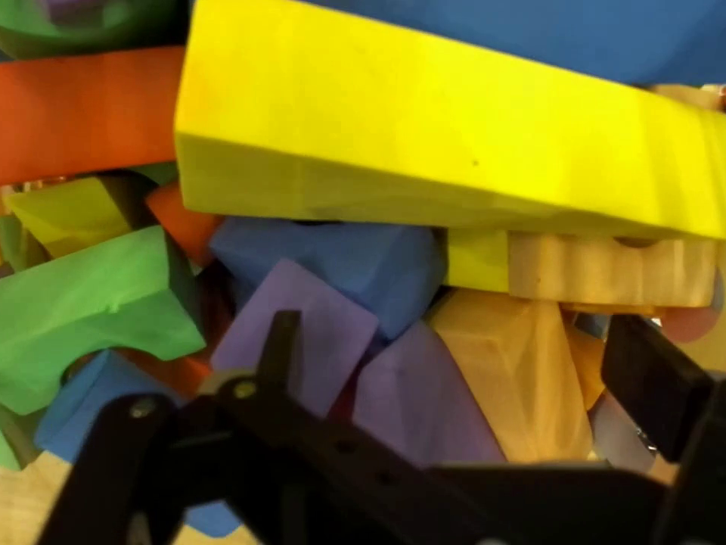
How far back from the lens is the point at (637, 93)? Answer in cm. Reply in plain English.
Around 15.1 centimeters.
Guess how far the point at (138, 322) is from the lens. Answer in cm. Reply in plain English.
Approximately 20.6 centimeters.
Estimate, in the real 3D scene, the distance from the point at (83, 31) to the point at (10, 256). Answer in cm. Reply in plain English.
roughly 11.0 centimeters
